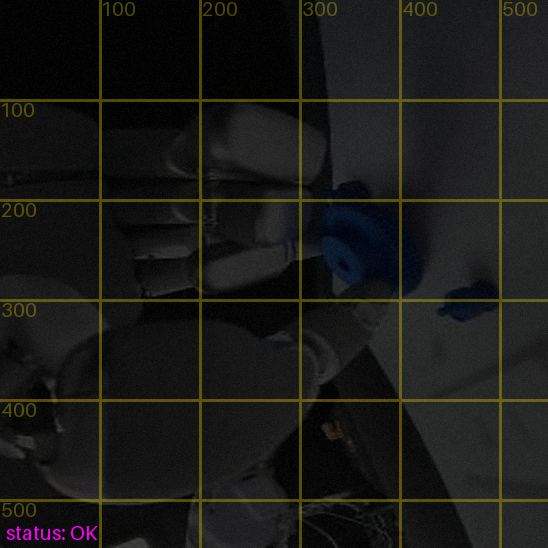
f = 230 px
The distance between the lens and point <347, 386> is 43.2cm.
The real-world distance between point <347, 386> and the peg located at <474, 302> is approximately 42.3cm.
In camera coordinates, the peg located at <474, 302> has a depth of 7.6cm.
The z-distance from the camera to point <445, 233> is 9.5cm.
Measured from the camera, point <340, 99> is 12.2cm away.
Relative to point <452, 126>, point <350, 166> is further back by 7.9cm.
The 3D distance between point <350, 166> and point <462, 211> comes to 8.3cm.
